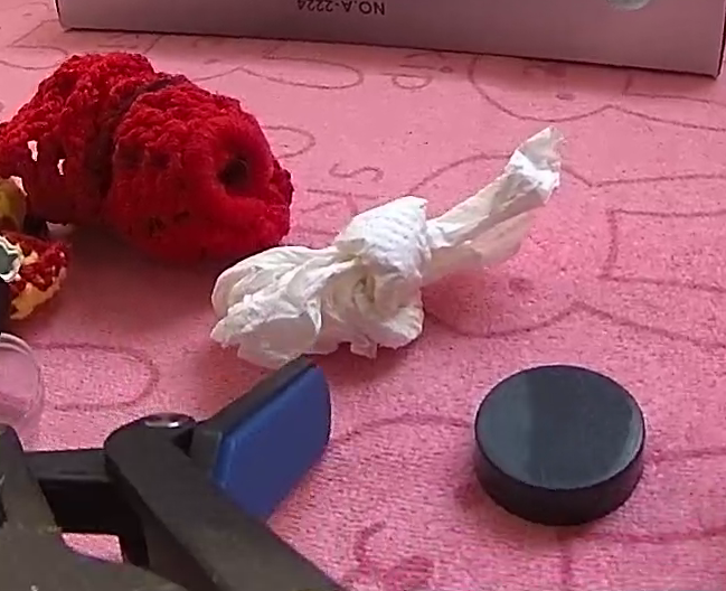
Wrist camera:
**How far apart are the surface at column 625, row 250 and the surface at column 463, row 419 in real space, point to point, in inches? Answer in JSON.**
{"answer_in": 3}

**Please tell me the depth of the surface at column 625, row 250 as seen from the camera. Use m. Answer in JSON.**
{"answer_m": 0.21}

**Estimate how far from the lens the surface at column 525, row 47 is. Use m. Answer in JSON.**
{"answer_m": 0.29}

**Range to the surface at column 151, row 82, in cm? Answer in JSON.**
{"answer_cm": 20}

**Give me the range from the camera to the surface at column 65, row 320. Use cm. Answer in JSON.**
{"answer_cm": 20}

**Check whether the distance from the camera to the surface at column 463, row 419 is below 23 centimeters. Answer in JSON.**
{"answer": true}

